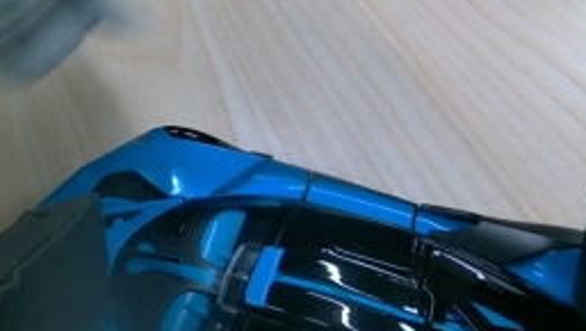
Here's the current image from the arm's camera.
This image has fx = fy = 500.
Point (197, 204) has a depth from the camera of 11 cm.
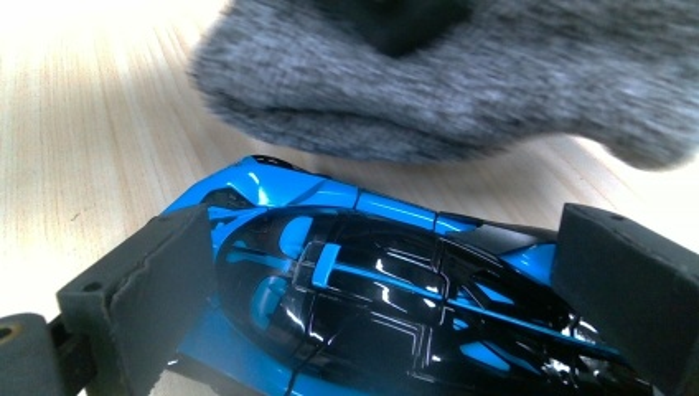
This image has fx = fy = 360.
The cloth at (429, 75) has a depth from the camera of 9 cm.
